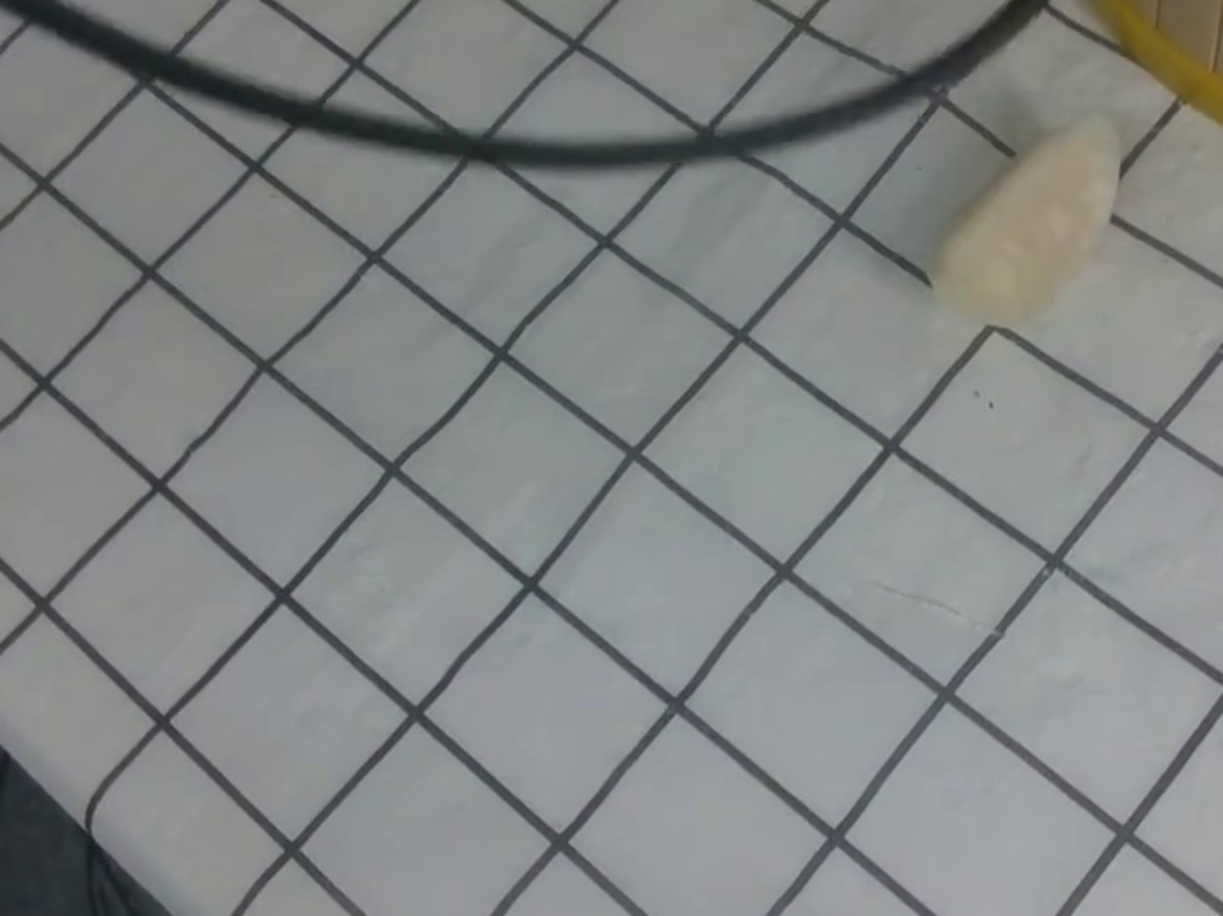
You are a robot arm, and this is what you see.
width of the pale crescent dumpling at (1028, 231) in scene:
2.9 cm.
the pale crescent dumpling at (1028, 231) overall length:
5.8 cm.
